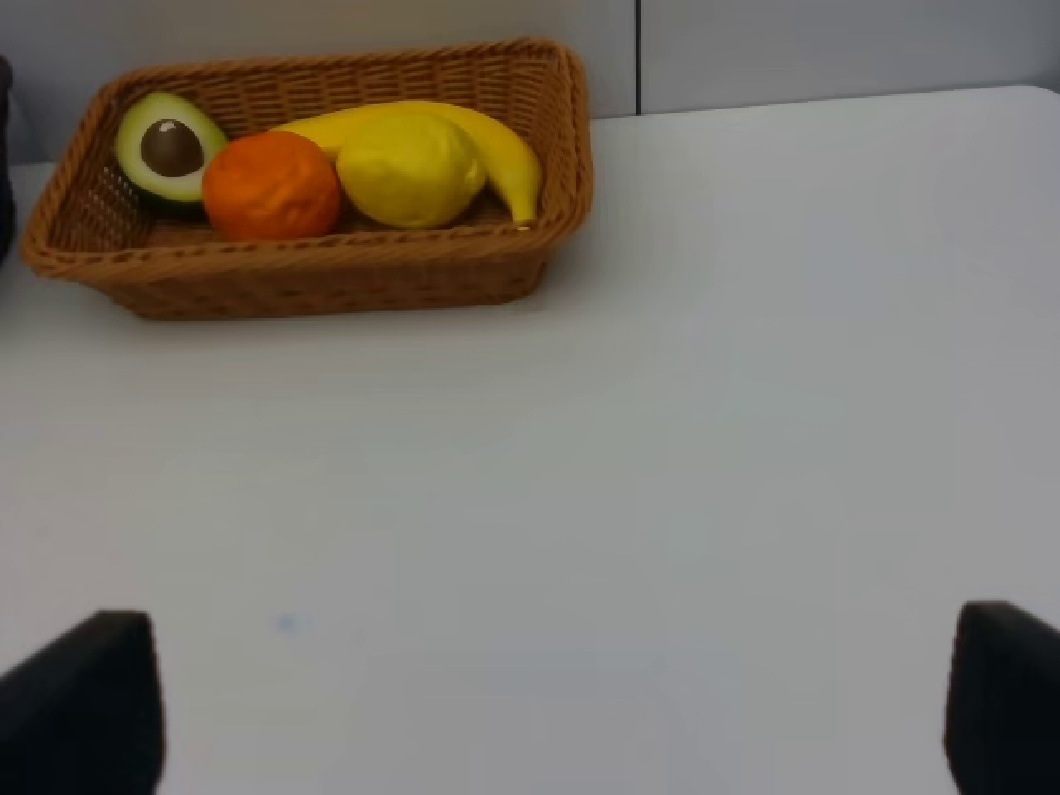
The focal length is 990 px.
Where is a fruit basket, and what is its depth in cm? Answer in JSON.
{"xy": [93, 236], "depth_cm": 56.3}
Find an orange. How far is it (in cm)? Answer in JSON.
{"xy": [270, 186], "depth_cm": 53.8}
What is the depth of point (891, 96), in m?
0.661
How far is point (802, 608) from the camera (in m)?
0.413
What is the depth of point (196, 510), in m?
0.476
